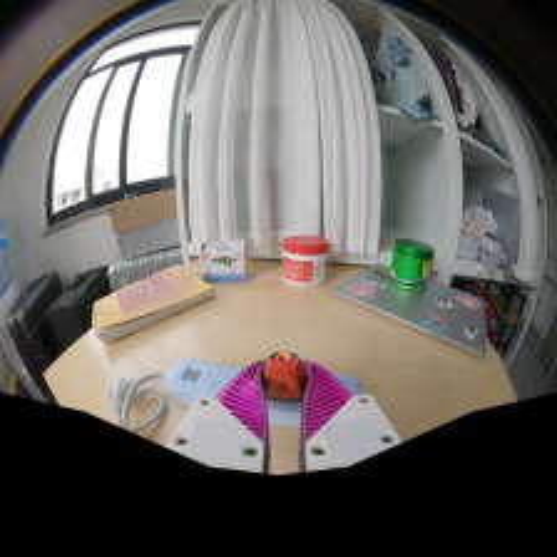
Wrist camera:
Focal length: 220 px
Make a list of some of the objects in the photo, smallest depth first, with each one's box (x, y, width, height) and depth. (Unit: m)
- light blue power strip: [167, 358, 194, 67], 0.181 m
- gray laptop with stickers: [333, 266, 152, 92], 0.279 m
- yellow book: [92, 266, 122, 77], 0.355 m
- green jar: [390, 239, 45, 52], 0.361 m
- white jar with red lid: [283, 236, 45, 50], 0.421 m
- small white box: [199, 239, 52, 42], 0.466 m
- cardboard box: [109, 189, 70, 70], 0.709 m

